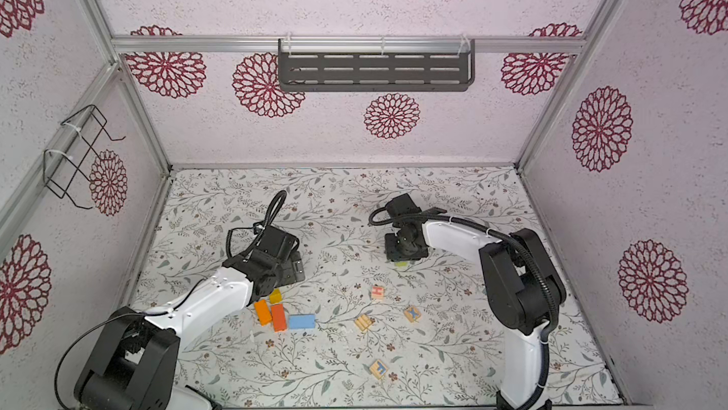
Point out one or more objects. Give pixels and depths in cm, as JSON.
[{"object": "red rectangular block", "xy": [277, 311], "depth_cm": 92.1}, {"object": "striped wooden cube block", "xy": [363, 321], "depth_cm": 89.4}, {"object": "blue picture cube block", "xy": [379, 369], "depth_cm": 82.4}]
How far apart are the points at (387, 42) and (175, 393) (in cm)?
85.4
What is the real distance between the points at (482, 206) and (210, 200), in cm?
82.7
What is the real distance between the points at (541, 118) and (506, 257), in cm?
77.1
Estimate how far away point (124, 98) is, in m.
1.035
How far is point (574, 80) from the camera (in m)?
1.011
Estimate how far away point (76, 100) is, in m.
0.846
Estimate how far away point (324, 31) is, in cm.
94.7
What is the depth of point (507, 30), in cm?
94.5
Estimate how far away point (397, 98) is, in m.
1.104
